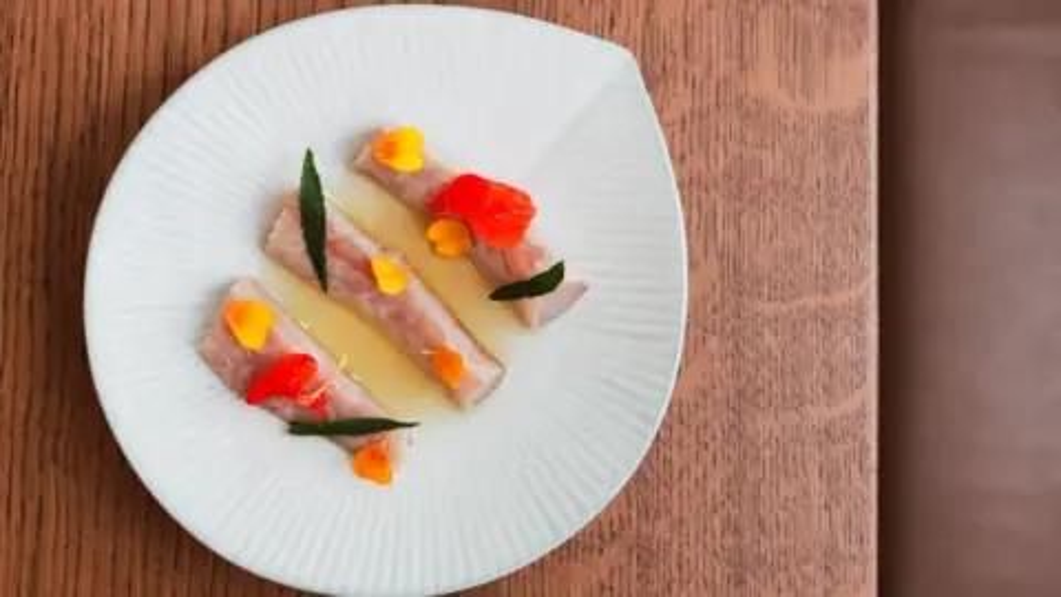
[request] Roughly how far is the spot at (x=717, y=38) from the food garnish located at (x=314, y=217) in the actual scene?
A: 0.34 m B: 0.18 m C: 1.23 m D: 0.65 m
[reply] B
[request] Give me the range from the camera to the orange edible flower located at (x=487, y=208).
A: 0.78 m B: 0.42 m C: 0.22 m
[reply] A
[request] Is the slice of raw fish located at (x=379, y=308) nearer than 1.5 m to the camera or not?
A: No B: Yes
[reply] B
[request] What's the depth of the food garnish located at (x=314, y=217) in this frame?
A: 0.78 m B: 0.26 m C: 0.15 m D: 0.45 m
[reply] A
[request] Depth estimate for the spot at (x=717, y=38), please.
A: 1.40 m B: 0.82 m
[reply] B
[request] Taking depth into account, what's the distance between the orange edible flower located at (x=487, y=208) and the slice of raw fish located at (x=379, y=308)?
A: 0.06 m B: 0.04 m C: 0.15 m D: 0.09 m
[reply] A
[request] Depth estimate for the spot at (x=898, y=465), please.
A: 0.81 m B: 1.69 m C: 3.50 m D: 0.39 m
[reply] A
